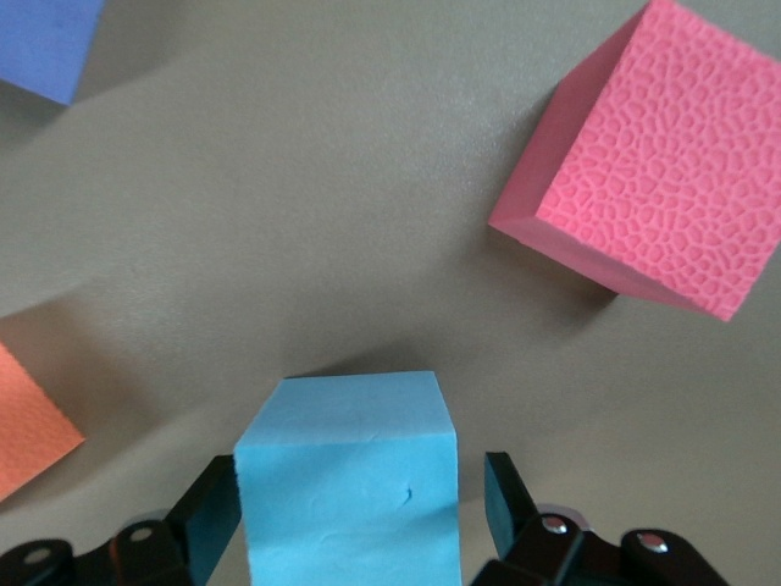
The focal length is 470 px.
[request] Should the TCP slide left or right to align with the orange cube near column 31, row 421?
[reply] left
[request] In the gripper frame, what's the up/down move from the current aim to the orange cube near column 31, row 421?
[reply] up: 1.2 cm
[request] Please find the distance between the red cube near column 647, row 159 and the gripper's fingertips.
[reply] around 12.8 cm
[request] side-to-side offset of the blue cube near column 347, row 477 from fingertips
[reply] left: 0.2 cm
